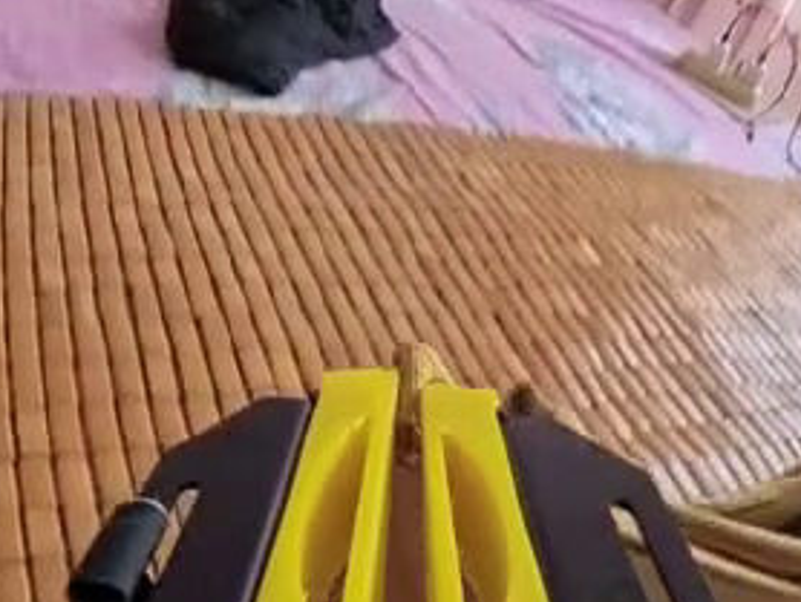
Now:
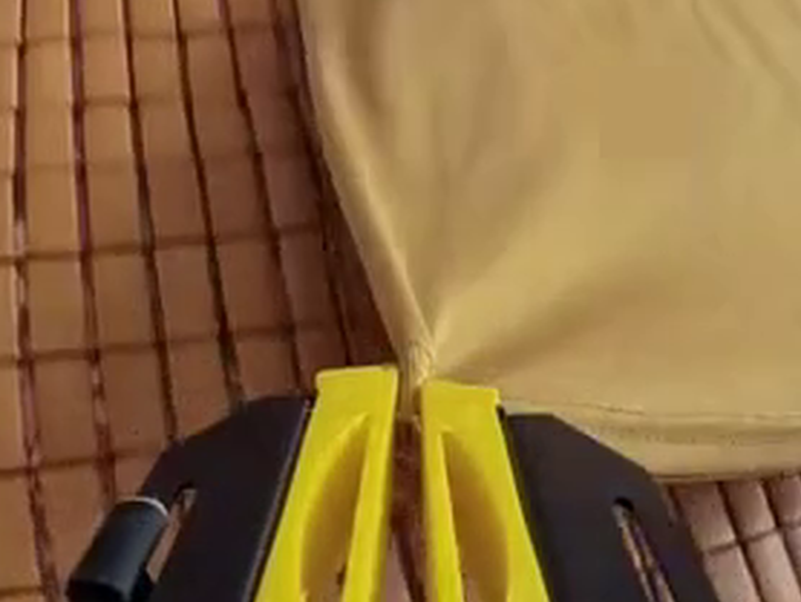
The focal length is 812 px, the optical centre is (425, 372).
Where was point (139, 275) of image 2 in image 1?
out of view
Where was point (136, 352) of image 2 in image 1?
out of view
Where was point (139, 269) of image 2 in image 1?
out of view
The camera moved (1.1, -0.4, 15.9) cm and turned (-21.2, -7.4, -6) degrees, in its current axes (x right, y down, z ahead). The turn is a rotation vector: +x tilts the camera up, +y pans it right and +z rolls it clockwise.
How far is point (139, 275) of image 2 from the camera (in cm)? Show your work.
In image 1: out of view, so can't triangulate
Depth by eye ≈ 26.5 cm
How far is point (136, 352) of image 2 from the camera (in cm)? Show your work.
In image 1: out of view, so can't triangulate
Depth by eye ≈ 25.5 cm
